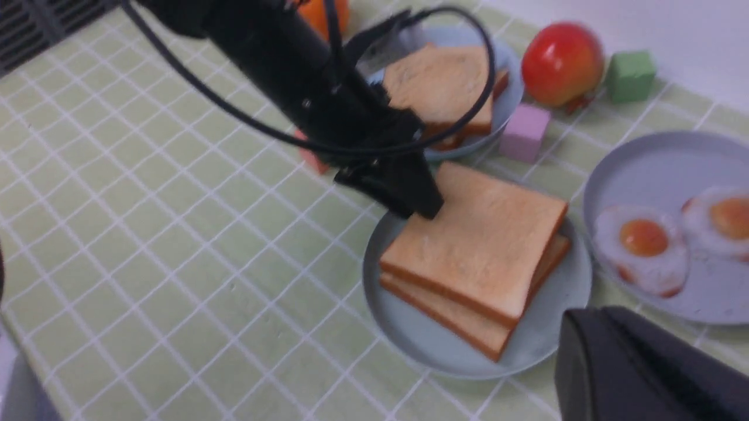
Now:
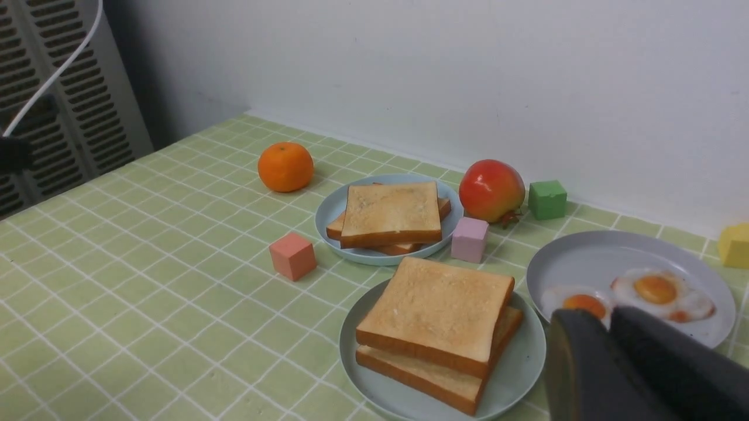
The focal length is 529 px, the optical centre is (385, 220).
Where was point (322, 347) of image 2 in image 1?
[346, 261]
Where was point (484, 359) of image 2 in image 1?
[517, 312]
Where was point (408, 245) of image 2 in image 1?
[450, 140]
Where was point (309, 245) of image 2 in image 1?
hidden
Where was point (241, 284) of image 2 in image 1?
[263, 173]
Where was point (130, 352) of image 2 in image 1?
[150, 252]
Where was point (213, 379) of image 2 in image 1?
[234, 289]
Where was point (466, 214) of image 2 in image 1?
[525, 96]
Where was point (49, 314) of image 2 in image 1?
[70, 196]
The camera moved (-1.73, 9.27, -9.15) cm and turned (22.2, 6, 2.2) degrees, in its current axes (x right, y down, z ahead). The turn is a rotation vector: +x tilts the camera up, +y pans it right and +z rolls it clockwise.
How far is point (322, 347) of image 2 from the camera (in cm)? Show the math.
Match in image 1: (346, 261)
Lens distortion: small
Without the rotation = (346, 261) rotated by (-22.2, -6, -2.2) degrees = (287, 491)
Parallax in y = 491 - 347 = 144 px
Pixels from centre = 491 - 220 = 271 px
Depth = (focal length * move down - pixels from centre * move ahead) / parallax = (529 * 9.27 - 271 * (-9.15)) / 144 = (4903.83 - (-2479.65)) / 144 = 7383.48 / 144 = 51.3 cm
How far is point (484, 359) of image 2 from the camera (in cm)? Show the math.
Match in image 1: (517, 312)
Lens distortion: small
Without the rotation = (517, 312) rotated by (-22.2, -6, -2.2) degrees = (483, 541)
Parallax in y = 541 - 359 = 182 px
Pixels from centre = 541 - 220 = 321 px
Depth = (focal length * move down - pixels from centre * move ahead) / parallax = (529 * 9.27 - 321 * (-9.15)) / 182 = (4903.83 - (-2937.15)) / 182 = 7840.98 / 182 = 43.1 cm
